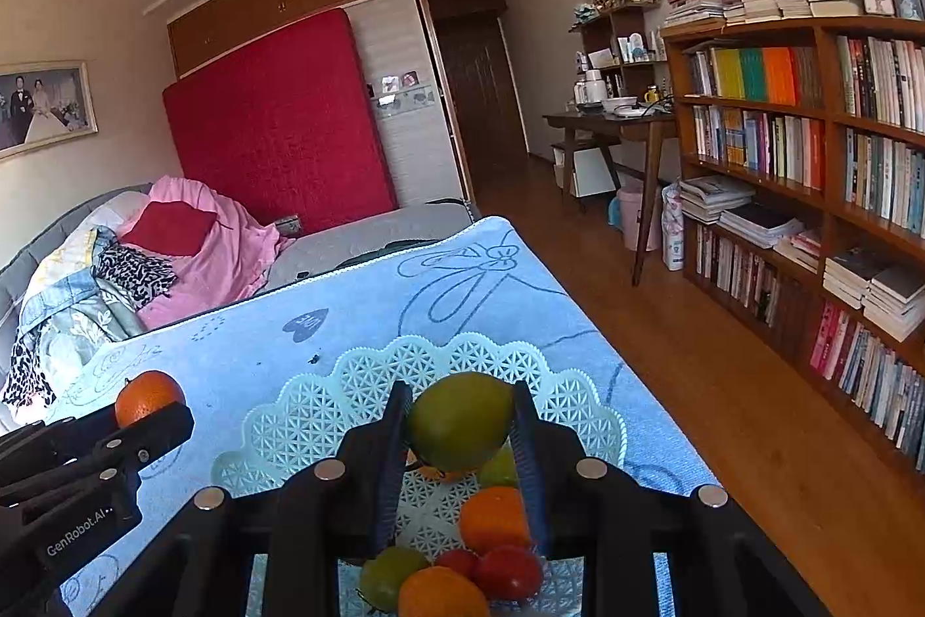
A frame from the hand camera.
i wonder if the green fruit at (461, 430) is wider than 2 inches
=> No.
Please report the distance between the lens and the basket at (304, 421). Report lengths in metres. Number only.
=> 0.242
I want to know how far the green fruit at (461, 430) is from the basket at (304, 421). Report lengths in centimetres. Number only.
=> 18.0
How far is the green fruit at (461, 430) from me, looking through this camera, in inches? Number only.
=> 4.0
